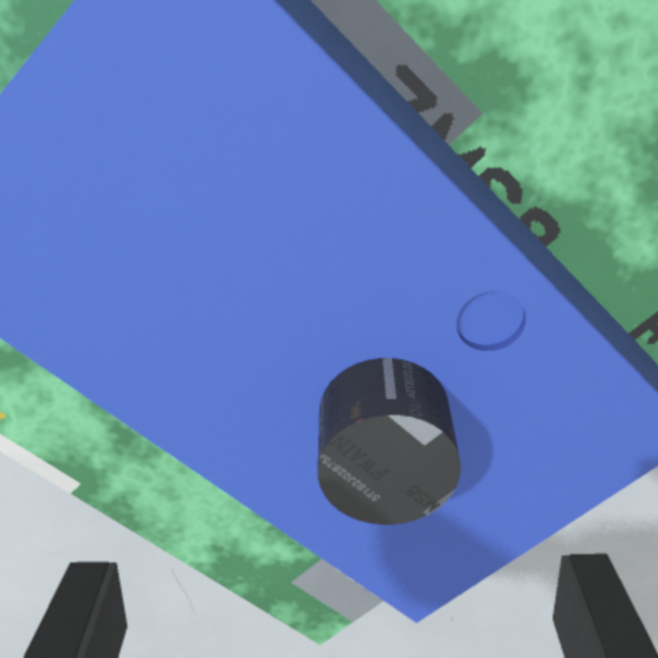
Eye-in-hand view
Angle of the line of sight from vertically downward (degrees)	31 deg
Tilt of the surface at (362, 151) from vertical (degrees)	90 deg
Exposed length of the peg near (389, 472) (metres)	0.03 m
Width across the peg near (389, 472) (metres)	0.04 m
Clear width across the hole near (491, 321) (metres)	0.02 m
